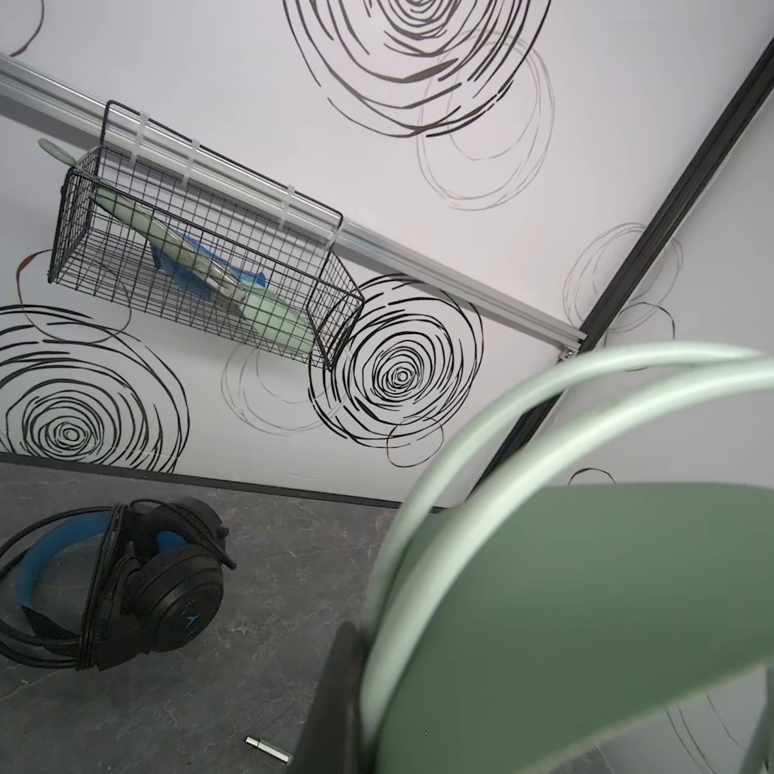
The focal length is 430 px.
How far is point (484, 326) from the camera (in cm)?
75.2
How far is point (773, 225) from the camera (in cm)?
61.5
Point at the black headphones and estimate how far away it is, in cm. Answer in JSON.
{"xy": [156, 582], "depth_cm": 42.3}
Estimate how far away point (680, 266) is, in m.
0.714
